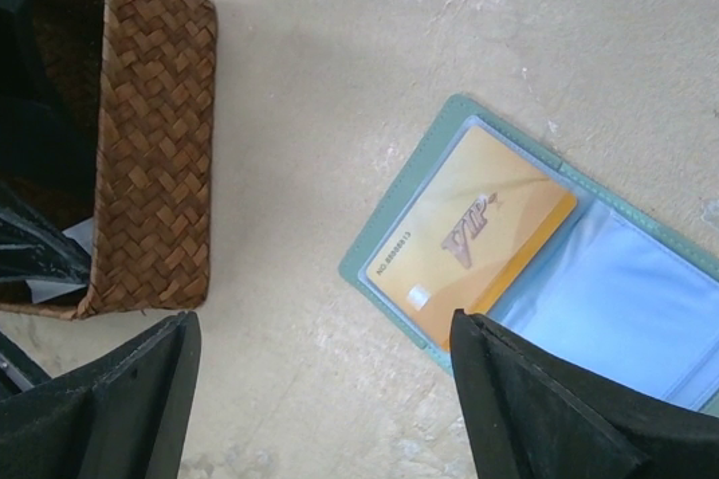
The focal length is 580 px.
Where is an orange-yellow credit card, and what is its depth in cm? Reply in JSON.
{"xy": [491, 208], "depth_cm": 24.7}
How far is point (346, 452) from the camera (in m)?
0.288
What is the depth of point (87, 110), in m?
0.401
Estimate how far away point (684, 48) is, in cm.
22.3
